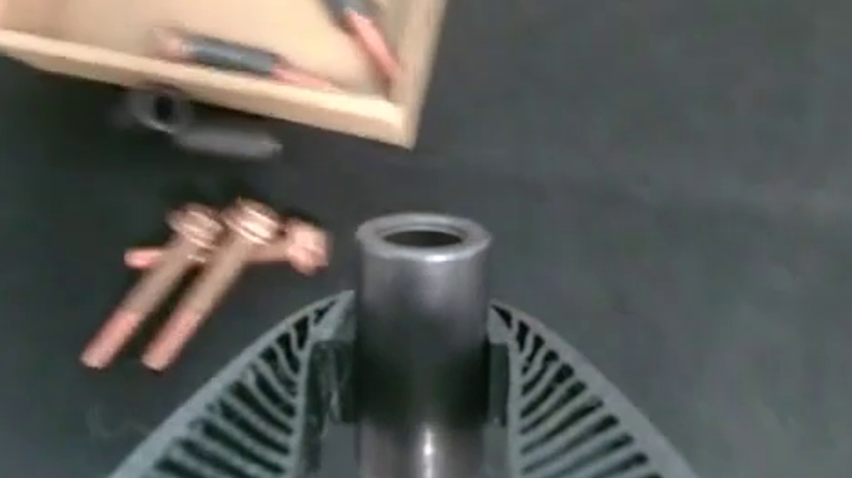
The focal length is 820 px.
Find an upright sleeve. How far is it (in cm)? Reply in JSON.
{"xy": [422, 267], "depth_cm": 11.5}
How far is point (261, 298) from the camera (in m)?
0.32
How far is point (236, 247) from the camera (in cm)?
31.4
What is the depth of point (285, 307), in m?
0.32
